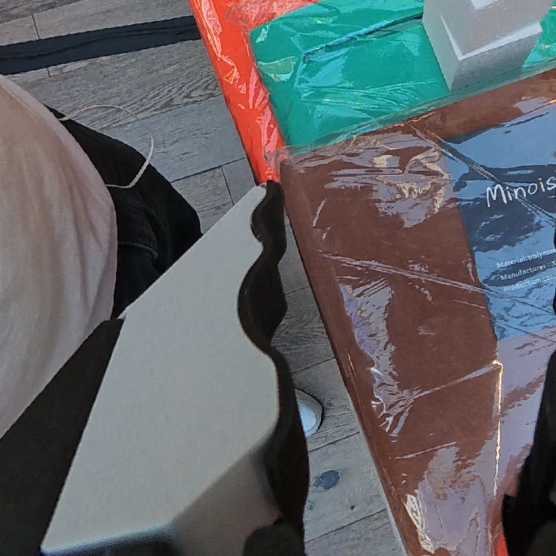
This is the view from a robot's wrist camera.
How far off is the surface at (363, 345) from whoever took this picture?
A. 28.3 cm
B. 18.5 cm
A
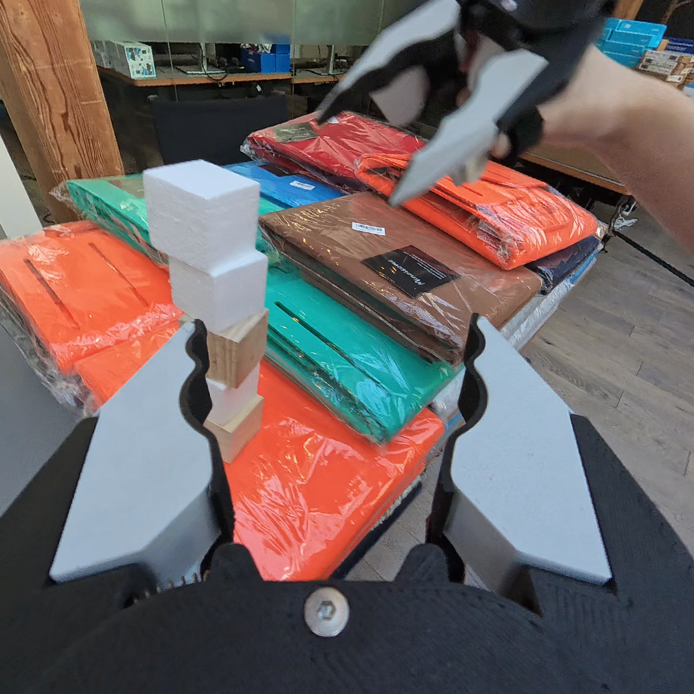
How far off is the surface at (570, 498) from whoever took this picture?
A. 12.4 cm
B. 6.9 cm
B
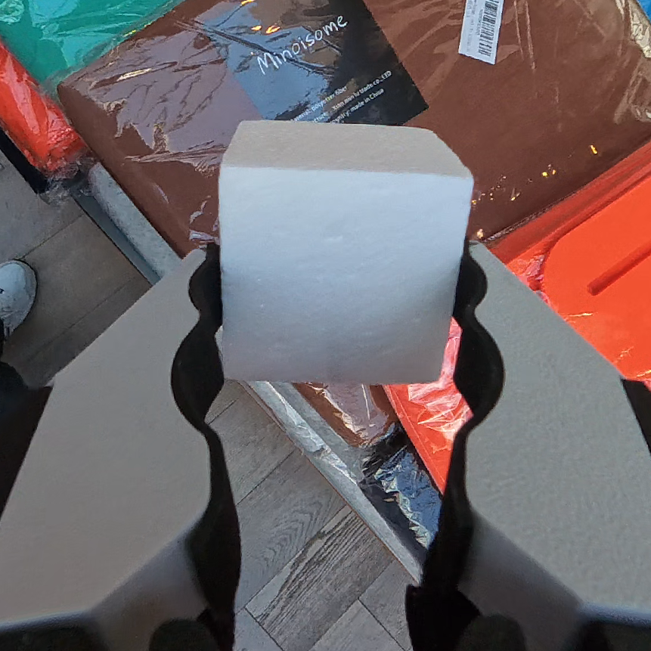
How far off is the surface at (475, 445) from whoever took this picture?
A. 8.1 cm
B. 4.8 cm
A
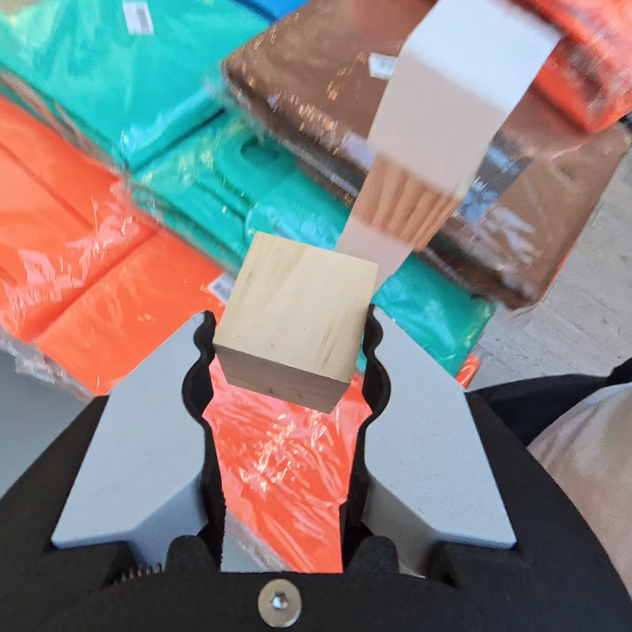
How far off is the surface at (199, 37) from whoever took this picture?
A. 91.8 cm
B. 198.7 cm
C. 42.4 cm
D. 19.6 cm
C
